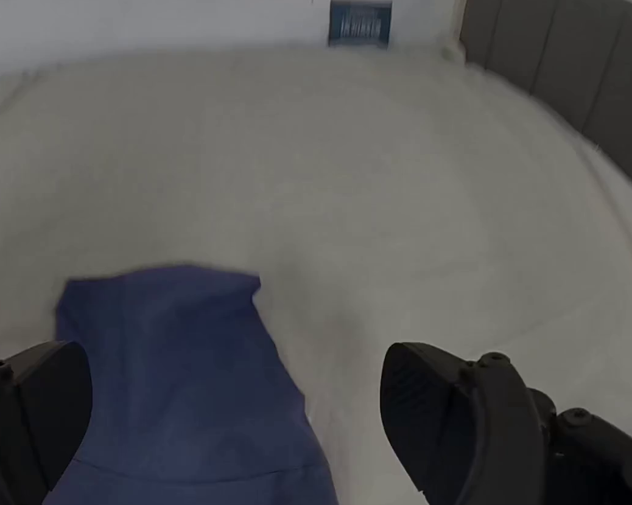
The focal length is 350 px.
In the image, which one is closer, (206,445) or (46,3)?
(206,445)

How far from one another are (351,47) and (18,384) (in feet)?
2.818

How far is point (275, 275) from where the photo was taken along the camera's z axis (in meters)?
0.293

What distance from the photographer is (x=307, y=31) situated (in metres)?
0.778

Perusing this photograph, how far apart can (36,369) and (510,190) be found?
1.511ft

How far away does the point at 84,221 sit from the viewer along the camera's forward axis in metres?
0.300

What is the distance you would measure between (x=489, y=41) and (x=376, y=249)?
2.266ft

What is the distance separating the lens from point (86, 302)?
24.0 centimetres

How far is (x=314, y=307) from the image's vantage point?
279mm

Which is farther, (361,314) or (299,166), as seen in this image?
(299,166)

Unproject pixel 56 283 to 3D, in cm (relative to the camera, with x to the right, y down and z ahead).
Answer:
(-22.8, 3.7, 25.1)

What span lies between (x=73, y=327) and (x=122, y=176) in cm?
20.1

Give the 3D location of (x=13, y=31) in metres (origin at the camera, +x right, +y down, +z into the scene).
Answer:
(-0.776, -0.567, 0.525)

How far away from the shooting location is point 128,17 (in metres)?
0.622

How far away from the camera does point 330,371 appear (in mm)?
248

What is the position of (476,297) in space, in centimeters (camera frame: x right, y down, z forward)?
(14.5, 4.4, 29.6)

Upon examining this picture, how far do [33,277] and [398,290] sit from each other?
1.089 ft

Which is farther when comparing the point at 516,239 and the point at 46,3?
the point at 46,3

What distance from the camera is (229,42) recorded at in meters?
0.751

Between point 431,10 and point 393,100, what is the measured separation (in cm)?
54.7

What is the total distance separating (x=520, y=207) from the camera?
1.225 feet

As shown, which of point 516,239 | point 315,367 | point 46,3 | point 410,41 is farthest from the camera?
point 410,41

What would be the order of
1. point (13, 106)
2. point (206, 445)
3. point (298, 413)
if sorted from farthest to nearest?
1. point (13, 106)
2. point (298, 413)
3. point (206, 445)
